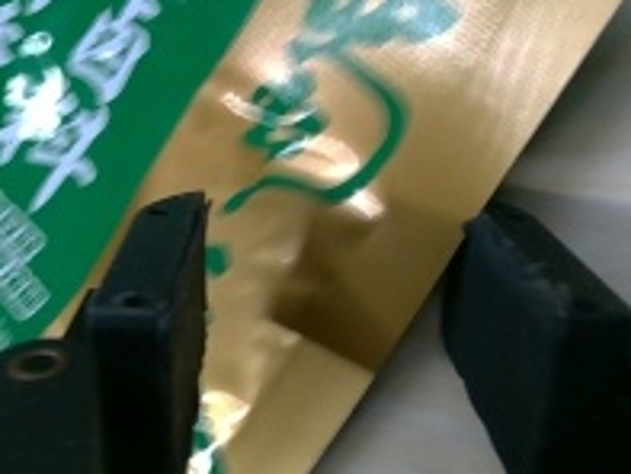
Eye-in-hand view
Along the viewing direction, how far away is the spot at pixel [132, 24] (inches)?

Depth: 5.7 inches.

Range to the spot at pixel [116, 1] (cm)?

Roughly 14.7 centimetres from the viewpoint.

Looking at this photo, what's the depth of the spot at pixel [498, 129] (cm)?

10.6 centimetres, roughly.

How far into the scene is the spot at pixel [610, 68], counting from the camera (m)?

Roughly 0.108 metres from the viewpoint.

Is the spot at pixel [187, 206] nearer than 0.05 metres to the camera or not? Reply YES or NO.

NO.

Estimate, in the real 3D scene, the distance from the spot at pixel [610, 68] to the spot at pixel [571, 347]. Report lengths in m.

Looks like 0.057 metres.

